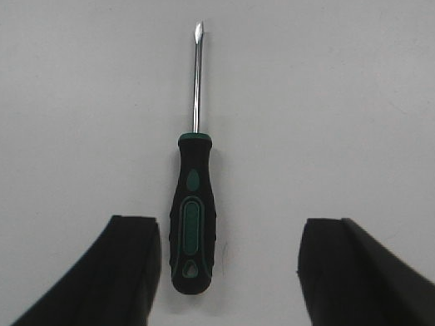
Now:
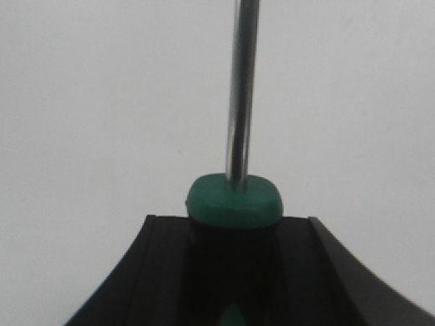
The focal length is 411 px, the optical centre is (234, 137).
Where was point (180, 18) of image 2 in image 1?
[122, 0]
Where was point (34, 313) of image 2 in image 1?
[6, 243]
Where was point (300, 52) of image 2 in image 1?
[216, 12]
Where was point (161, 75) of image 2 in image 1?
[109, 41]
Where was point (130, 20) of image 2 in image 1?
[82, 6]
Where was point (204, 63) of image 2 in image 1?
[142, 28]
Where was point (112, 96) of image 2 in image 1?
[71, 60]
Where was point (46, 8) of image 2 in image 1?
[17, 5]
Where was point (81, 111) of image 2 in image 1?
[45, 75]
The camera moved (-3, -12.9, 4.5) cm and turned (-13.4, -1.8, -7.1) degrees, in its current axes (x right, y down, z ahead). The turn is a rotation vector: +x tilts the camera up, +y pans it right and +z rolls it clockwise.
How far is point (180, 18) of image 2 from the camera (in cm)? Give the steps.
In image 1: (122, 0)
Lens distortion: small
Corrected for the turn = (122, 0) rotated by (13.4, 1.8, 7.1) degrees = (149, -131)
Parallax in y = -131 - 18 = -149 px
Pixels from centre = -131 - 137 = -268 px
Depth = (focal length * move down - pixels from centre * move ahead) / parallax = (411 * (-12.9) - (-268) * 4.5) / (-149) = (-5301.9 - (-1206)) / (-149) = -4095.9 / (-149) = 27.5 cm
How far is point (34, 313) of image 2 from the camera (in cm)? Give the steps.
In image 1: (6, 243)
Lens distortion: small
Corrected for the turn = (6, 243) rotated by (13.4, 1.8, 7.1) degrees = (23, 117)
Parallax in y = 117 - 313 = -196 px
Pixels from centre = 117 - 137 = -20 px
Depth = (focal length * move down - pixels from centre * move ahead) / parallax = (411 * (-12.9) - (-20) * 4.5) / (-196) = (-5301.9 - (-90)) / (-196) = -5211.9 / (-196) = 26.6 cm
